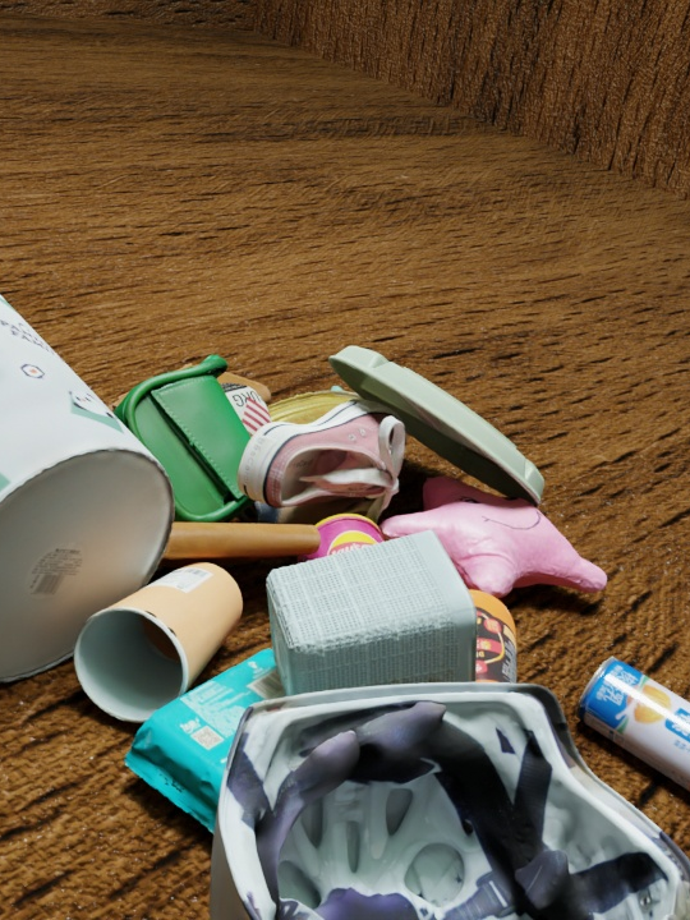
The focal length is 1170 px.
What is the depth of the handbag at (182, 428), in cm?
95.3
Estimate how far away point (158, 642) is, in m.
0.75
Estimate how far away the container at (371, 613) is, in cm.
72.4
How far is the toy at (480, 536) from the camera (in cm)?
100.1
